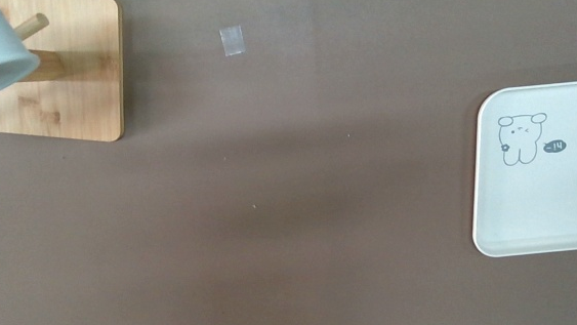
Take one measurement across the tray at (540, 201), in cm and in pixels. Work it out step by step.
Physical span ≈ 21.9 cm
Edge pixels: (540, 85), (540, 252)
Span in pixels = 252 - 85 = 167 px
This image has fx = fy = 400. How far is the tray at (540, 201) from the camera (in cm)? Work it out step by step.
Distance = focal length * physical span / span in pixels = 400 * 21.9 / 167 = 52.5 cm
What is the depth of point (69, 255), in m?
0.522
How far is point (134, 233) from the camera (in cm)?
51.5
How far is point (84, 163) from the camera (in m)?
0.488
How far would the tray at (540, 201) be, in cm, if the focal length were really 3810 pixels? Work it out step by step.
Distance = focal length * physical span / span in pixels = 3810 * 21.9 / 167 = 499.6 cm
